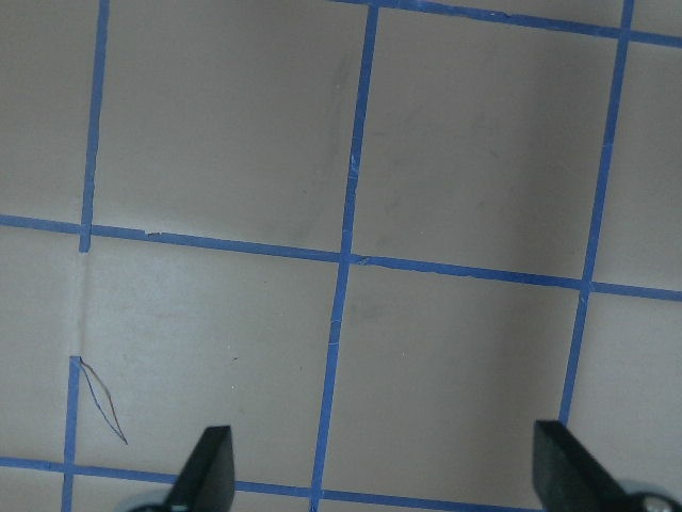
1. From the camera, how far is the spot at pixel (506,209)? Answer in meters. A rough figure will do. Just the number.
0.48
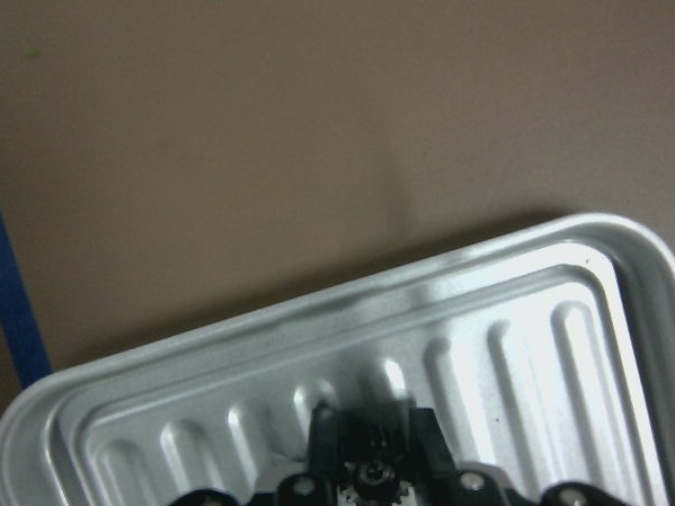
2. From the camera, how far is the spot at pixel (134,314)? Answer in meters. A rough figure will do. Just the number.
0.15
